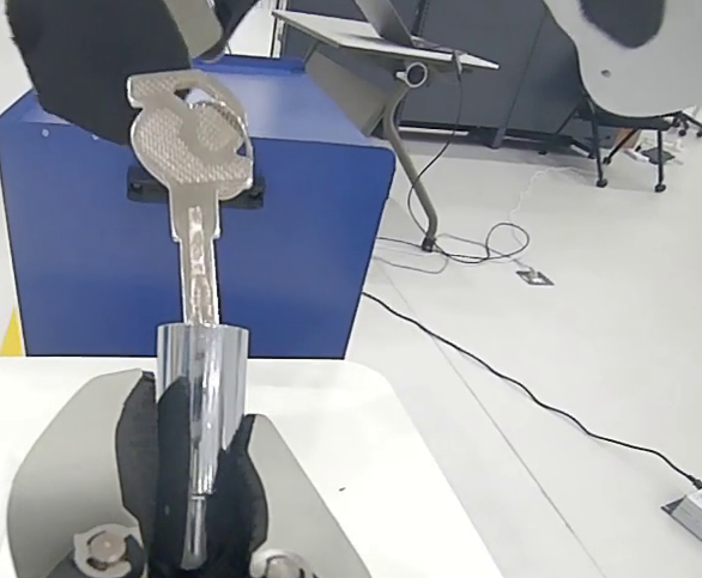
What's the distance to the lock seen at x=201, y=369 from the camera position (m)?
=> 0.107 metres.
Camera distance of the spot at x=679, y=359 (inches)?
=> 92.3 inches.
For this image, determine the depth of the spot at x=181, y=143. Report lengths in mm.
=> 133 millimetres.
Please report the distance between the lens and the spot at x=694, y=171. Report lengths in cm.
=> 513.3 centimetres.
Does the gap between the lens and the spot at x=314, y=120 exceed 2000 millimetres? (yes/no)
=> No.
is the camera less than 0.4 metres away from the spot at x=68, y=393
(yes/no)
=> No.
